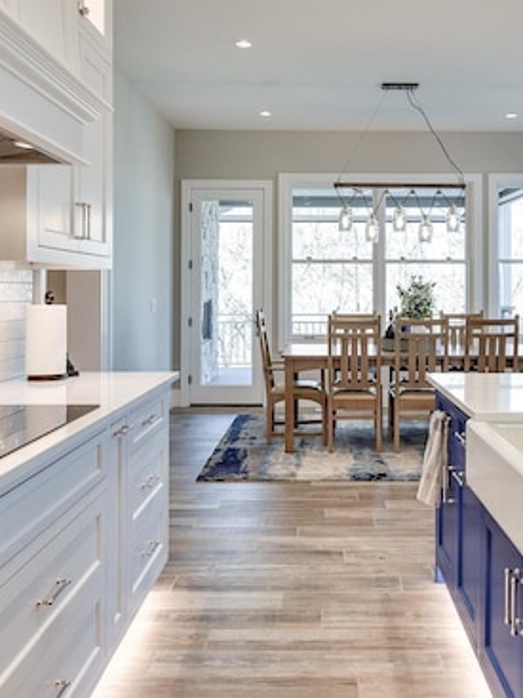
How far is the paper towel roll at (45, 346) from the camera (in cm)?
251.2
